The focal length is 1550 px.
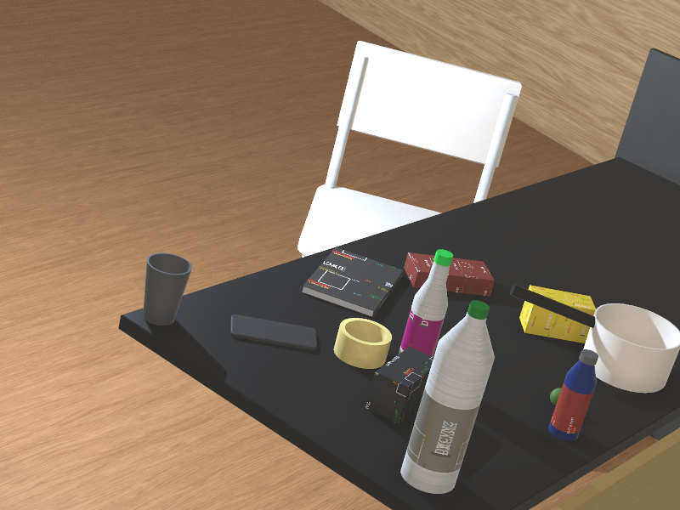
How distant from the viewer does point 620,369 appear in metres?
2.834

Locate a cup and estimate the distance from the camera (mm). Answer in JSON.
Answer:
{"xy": [164, 287], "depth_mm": 2625}

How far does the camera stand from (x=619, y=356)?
282.7cm

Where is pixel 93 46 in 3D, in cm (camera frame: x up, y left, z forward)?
(79.6, 94.2, 589.5)

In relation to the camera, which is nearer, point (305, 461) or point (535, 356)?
point (535, 356)

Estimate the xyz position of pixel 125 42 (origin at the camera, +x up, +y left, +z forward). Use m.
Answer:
(0.826, 0.835, 6.015)

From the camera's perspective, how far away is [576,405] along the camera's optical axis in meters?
2.600

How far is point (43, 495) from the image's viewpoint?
3289 mm

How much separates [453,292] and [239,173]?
215.3 cm

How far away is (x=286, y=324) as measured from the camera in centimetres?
275.8

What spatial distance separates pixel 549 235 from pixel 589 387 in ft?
2.926

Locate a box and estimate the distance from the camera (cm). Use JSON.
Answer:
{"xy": [458, 277], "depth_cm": 304.3}

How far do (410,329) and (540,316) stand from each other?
1.232ft

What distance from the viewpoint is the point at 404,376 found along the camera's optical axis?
100.35 inches

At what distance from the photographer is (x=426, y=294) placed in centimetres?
265.2

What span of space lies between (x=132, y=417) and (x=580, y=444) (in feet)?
4.440

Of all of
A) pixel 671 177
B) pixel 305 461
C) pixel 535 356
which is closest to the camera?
pixel 535 356

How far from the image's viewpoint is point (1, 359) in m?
3.740

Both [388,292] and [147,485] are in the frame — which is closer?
[388,292]
